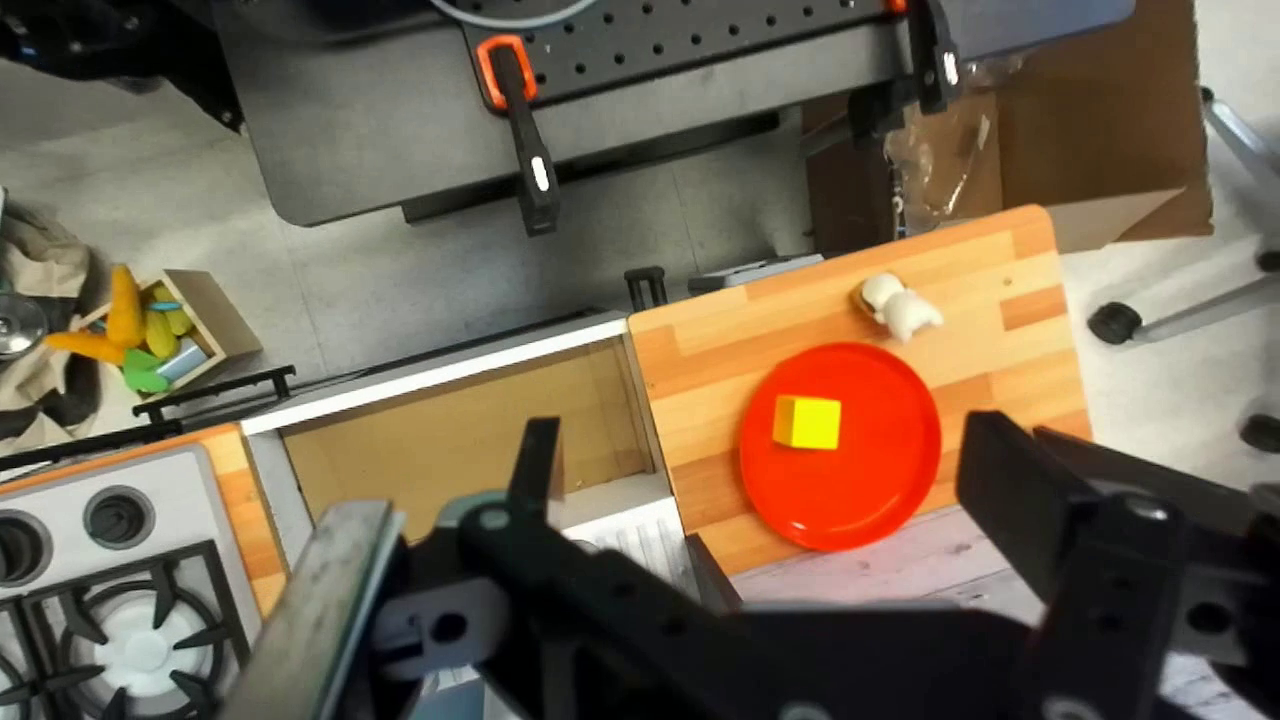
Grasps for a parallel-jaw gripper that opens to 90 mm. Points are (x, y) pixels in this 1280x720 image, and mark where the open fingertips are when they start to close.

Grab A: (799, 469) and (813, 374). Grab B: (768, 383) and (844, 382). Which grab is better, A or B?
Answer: A

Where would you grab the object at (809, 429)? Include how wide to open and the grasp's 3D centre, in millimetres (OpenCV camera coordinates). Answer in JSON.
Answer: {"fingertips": [[765, 418], [841, 422]], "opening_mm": 67, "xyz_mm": [140, 50, 624]}

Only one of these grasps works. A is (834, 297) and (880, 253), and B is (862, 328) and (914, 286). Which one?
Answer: B

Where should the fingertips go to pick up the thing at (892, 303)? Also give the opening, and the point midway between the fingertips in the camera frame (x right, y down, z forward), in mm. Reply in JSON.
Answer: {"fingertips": [[864, 330], [914, 287]], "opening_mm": 57, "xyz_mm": [214, -45, 627]}

